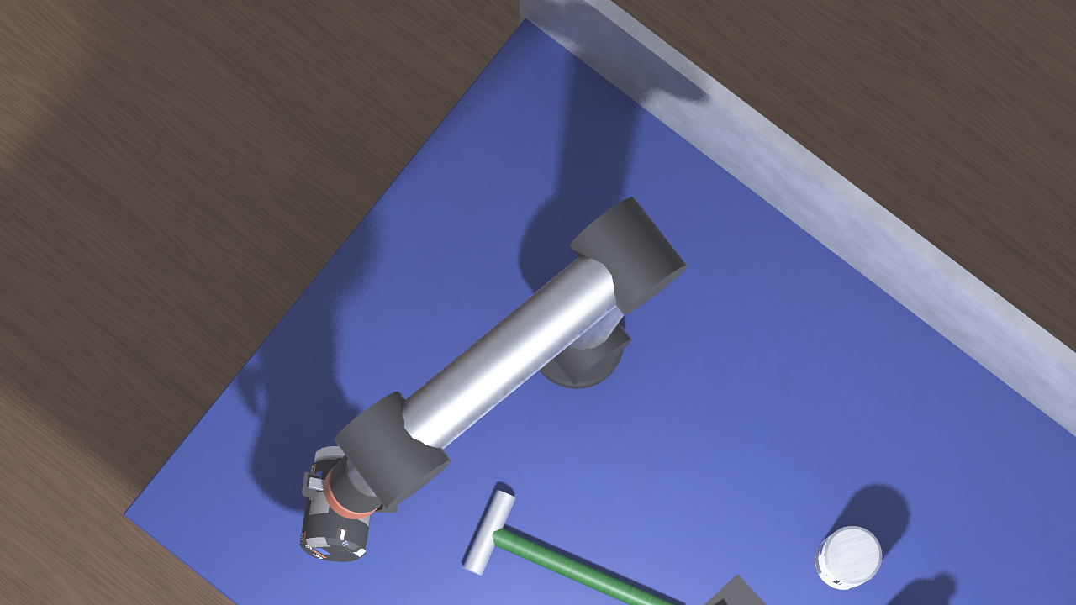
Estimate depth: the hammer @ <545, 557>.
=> 3.69m
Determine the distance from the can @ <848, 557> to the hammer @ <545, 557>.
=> 0.39m
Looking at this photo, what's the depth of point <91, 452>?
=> 4.45m
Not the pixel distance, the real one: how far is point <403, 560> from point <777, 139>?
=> 0.74m
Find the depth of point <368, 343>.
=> 3.76m
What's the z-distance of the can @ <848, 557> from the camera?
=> 3.61m
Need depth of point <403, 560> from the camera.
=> 3.71m
